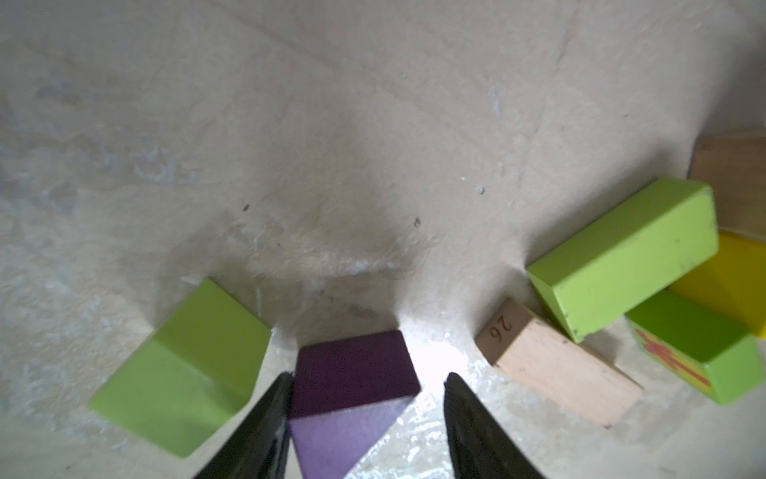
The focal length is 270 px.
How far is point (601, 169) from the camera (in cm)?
9.8
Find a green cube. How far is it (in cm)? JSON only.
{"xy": [179, 388], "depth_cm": 7.0}
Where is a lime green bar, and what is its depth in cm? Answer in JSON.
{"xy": [655, 236], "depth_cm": 9.1}
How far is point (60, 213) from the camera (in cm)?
8.2
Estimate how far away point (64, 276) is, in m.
0.087
